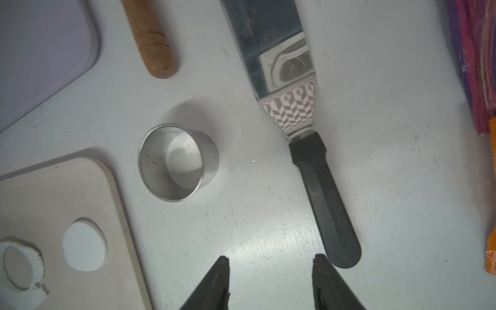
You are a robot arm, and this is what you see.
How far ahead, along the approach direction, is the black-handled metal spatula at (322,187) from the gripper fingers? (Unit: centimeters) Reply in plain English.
Ignoring sideways offset, the black-handled metal spatula at (322,187) is ahead of the fingertips along the gripper's axis by 6.6cm.
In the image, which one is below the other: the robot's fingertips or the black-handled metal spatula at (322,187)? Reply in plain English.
The robot's fingertips appear below the black-handled metal spatula at (322,187) in the image.
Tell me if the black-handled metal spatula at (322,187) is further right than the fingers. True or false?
True
